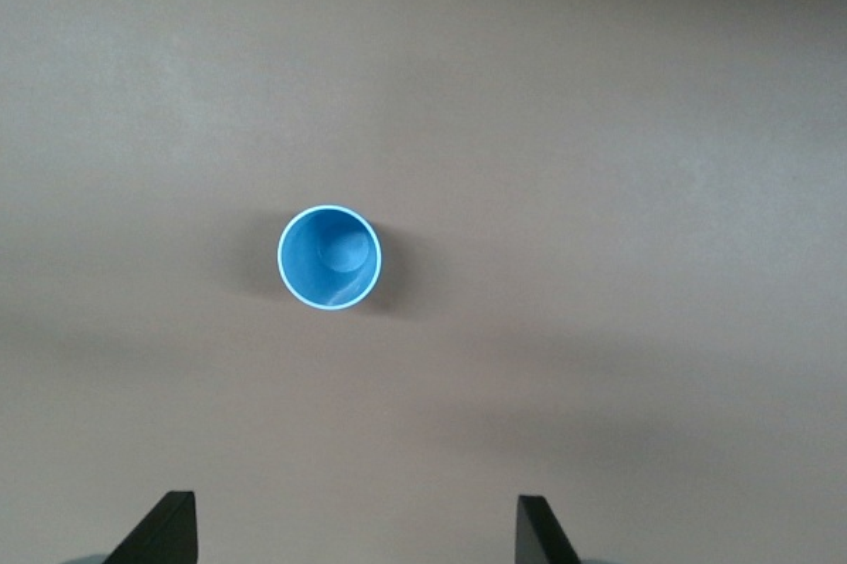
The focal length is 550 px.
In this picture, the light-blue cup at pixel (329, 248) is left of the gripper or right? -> Going by the photo, left.
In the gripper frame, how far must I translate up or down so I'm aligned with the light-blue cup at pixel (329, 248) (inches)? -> It's 2.9 inches up.
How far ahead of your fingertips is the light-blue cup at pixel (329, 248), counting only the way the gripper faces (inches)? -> Roughly 14.3 inches.
